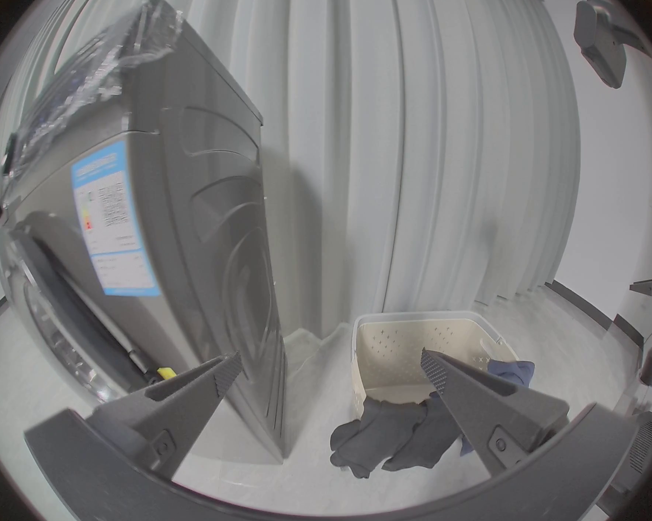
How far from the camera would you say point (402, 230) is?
73.4 centimetres
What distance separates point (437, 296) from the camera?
85.9 centimetres
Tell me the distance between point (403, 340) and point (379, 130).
65.5 centimetres
